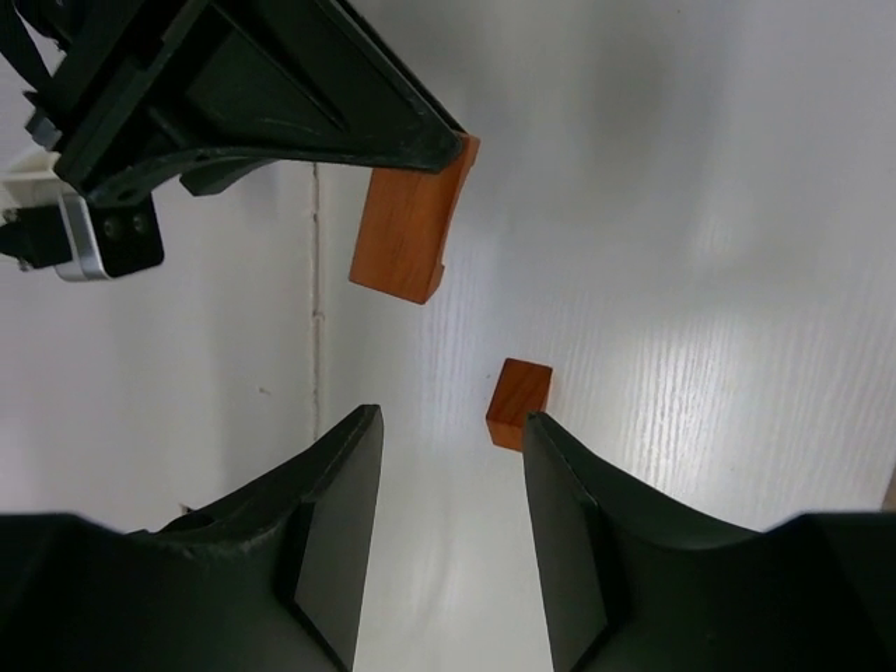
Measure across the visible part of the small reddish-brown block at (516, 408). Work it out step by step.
Physical size ~ 5.4 cm
Opposite edges: (504, 447), (532, 363)
Size in pixels = sqrt((532 - 504)**2 + (447 - 363)**2) = 89 px
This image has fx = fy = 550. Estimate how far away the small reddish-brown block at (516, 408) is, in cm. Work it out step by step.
Distance = focal length * physical size / size in pixels = 550 * 5.4 / 89 = 33.4 cm
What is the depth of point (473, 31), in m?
0.294
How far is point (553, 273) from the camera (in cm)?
31.0
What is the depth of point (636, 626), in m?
0.060
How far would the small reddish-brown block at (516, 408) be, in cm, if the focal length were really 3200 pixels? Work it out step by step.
Distance = focal length * physical size / size in pixels = 3200 * 5.4 / 89 = 194.2 cm
